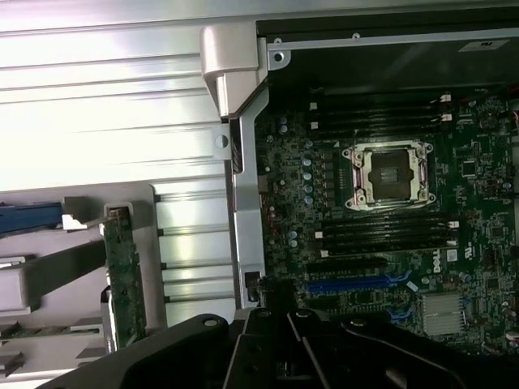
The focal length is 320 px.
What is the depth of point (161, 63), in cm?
36.3
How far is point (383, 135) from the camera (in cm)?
35.0
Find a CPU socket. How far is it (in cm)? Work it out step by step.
Location: (390, 169)
Opposite edges: (352, 177), (426, 173)
Apparent size = √((426 − 352)² + (177 − 173)²) = 74 px
Actual size ≈ 8.2 cm
Distance = focal length × actual size ÷ apparent size = 320 × 8.2 ÷ 74 = 35.5 cm
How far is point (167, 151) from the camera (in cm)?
36.7
